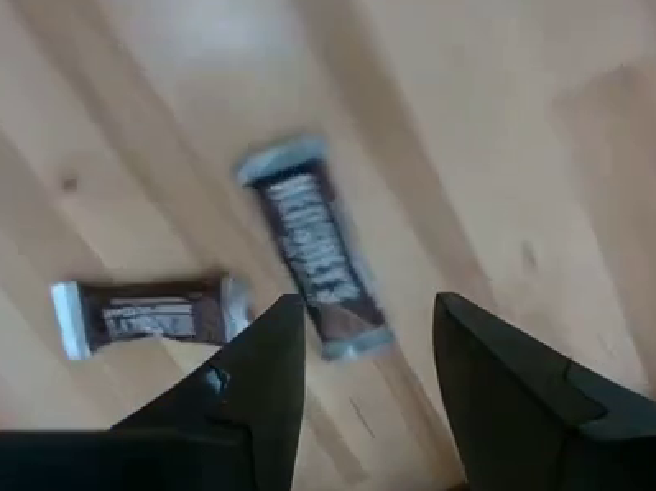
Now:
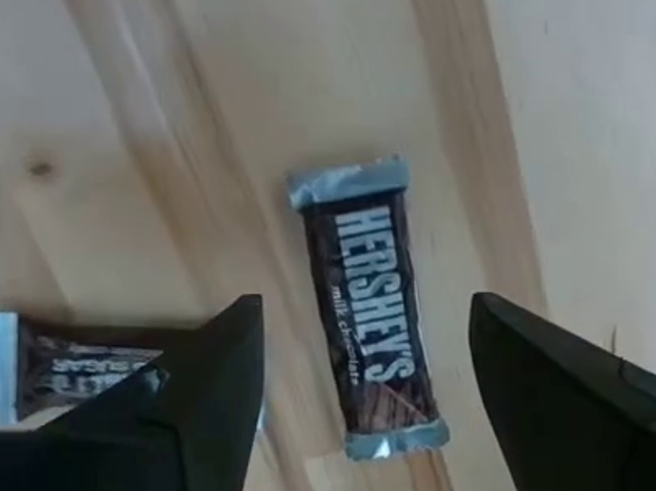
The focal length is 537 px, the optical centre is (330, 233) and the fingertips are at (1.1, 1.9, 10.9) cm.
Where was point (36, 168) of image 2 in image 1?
[67, 182]
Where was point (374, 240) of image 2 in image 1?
[303, 200]
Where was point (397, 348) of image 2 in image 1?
[338, 277]
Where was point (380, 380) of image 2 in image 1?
[330, 301]
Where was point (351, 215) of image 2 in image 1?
[282, 184]
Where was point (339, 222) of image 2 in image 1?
[275, 190]
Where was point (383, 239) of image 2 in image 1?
[310, 198]
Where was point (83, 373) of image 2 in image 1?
[122, 317]
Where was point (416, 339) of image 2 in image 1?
[353, 268]
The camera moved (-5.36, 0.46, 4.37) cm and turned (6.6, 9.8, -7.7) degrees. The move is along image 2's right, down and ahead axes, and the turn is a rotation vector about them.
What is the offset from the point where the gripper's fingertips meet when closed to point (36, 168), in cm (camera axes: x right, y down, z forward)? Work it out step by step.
In image 1: (67, 182)
Lens distortion: small
Without the rotation = (67, 182) rotated by (-6.6, -9.8, 7.7) degrees = (-49, 197)
Disparity in x = -49 - 36 = -85 px
Pixels from centre = -49 - 330 = -379 px
Depth = (focal length * move right - pixels from centre * move ahead) / disparity = (537 * (-5.36) - (-379) * 4.37) / (-85) = (-2878.32 - (-1656.23)) / (-85) = -1222.09 / (-85) = 14.4 cm
Right of the camera = (x - centre x) * depth / focal length = (36 - 330) * 14.4 / 537 = -7.9 cm
Down from the camera = (y - centre y) * depth / focal length = (168 - 233) * 14.4 / 537 = -1.7 cm
From the fingertips = (right, down, depth) - fingertips = (-7.9, -1.7, 14.4) - (1.1, 1.9, 10.9) = (-9.0, -3.6, 3.5) cm
Between the fingers? no
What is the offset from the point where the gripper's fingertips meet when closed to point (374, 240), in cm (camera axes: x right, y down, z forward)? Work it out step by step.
In image 1: (303, 200)
Lens distortion: small
Without the rotation = (303, 200) rotated by (-6.6, -9.8, 7.7) degrees = (210, 252)
Disparity in x = 210 - 374 = -164 px
Pixels from centre = 210 - 330 = -120 px
Depth = (focal length * move right - pixels from centre * move ahead) / disparity = (537 * (-5.36) - (-120) * 4.37) / (-164) = (-2878.32 - (-524.4)) / (-164) = -2353.92 / (-164) = 14.4 cm
Right of the camera = (x - centre x) * depth / focal length = (374 - 330) * 14.4 / 537 = 1.2 cm
Down from the camera = (y - centre y) * depth / focal length = (240 - 233) * 14.4 / 537 = 0.2 cm
From the fingertips = (right, down, depth) - fingertips = (1.2, 0.2, 14.4) - (1.1, 1.9, 10.9) = (0.1, -1.7, 3.5) cm
Between the fingers? no
